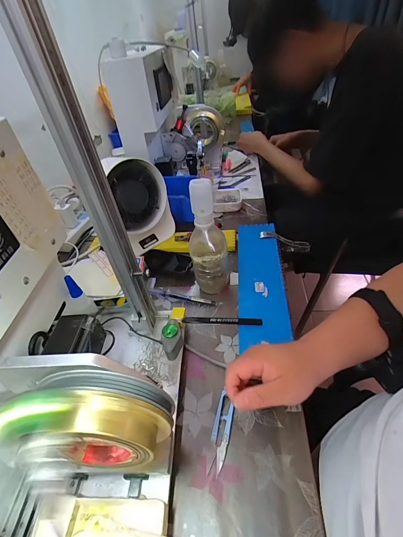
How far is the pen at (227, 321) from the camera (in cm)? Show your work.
Opposite edges: (182, 320), (262, 322)
True size parallel to the image plane ≈ 12.9 cm
Size in the image = sqrt((262 - 182)^2 + (322 - 320)^2) = 80 px
Focal length ≈ 290 px
Depth = focal length * true size / size in the image = 290 * 12.9 / 80 = 46.8 cm
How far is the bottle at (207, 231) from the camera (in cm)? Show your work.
Opposite edges: (198, 178), (215, 294)
True size parallel to the image plane ≈ 20.0 cm
Size in the image = sqrt((215 - 198)^2 + (294 - 178)^2) = 117 px
Depth = focal length * true size / size in the image = 290 * 20.0 / 117 = 49.6 cm
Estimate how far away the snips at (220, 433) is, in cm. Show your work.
Opposite edges: (224, 389), (207, 474)
True size parallel to the image plane ≈ 11.1 cm
Size in the image = sqrt((224 - 207)^2 + (474 - 389)^2) = 87 px
Depth = focal length * true size / size in the image = 290 * 11.1 / 87 = 37.0 cm
